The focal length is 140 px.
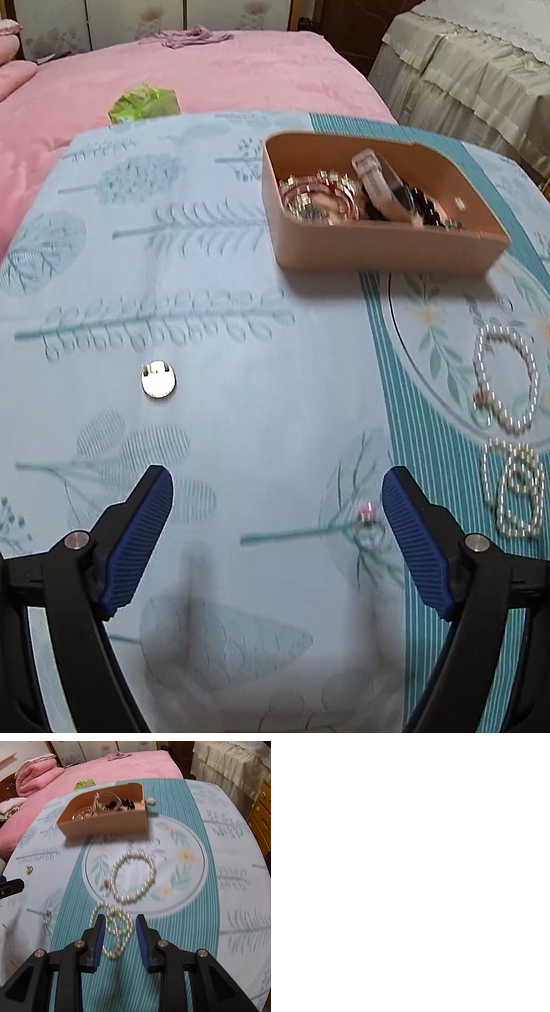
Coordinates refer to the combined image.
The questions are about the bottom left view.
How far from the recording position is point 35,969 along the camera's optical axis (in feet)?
0.136

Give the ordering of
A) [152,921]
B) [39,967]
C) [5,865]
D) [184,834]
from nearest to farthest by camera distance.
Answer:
[39,967], [152,921], [184,834], [5,865]

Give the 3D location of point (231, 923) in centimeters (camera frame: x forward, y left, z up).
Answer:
(14.1, -13.3, -6.0)

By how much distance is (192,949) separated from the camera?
0.135 m

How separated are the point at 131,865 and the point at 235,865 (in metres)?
0.177

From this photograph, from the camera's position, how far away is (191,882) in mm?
178

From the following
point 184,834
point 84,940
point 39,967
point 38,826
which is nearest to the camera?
point 39,967

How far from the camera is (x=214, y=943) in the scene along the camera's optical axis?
0.439 feet

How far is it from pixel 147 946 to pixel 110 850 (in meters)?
0.177

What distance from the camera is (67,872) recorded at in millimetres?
214

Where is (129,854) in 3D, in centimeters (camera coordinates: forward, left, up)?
(21.3, 1.0, 3.5)

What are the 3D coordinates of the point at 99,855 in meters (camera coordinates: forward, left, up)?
(0.221, 0.061, 0.036)

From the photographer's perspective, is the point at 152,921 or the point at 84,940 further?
the point at 152,921

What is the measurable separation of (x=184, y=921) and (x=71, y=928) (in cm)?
15.4

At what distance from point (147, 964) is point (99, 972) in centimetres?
10.8

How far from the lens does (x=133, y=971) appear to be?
13.1 cm

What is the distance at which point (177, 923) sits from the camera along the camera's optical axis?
0.504 feet

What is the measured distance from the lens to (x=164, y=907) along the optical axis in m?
0.166

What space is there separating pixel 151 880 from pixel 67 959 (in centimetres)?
14.8

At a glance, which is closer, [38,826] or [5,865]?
[38,826]

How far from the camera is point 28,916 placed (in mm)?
180

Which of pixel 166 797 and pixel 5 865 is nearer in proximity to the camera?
pixel 166 797

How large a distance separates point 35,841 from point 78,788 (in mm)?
580
